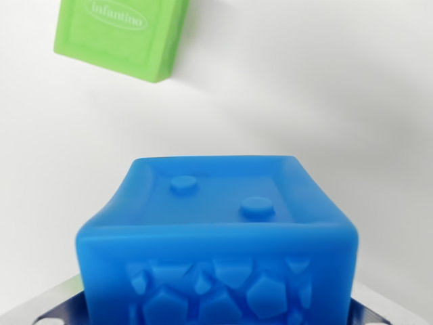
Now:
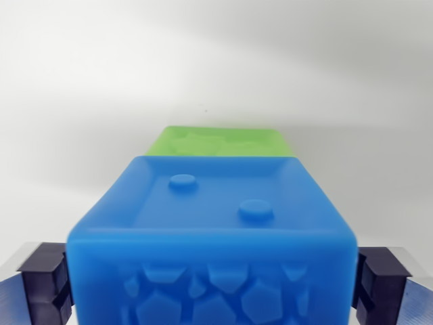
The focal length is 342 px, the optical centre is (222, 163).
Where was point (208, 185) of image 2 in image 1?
moved
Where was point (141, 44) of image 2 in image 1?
out of view
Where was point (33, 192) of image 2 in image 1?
out of view
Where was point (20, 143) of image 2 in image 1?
out of view
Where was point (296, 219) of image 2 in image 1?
moved
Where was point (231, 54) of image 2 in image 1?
out of view
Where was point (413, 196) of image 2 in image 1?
[278, 76]
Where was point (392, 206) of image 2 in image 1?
[262, 81]
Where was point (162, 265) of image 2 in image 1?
moved
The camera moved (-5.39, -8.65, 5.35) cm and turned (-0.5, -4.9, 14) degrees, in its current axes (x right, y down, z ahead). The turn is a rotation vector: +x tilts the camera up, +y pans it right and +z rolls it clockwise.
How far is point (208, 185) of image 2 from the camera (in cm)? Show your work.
In image 1: it moved, so can't triangulate
Estimated depth ~ 9.3 cm
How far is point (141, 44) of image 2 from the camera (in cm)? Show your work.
In image 1: out of view, so can't triangulate
Estimated depth ~ 15.3 cm
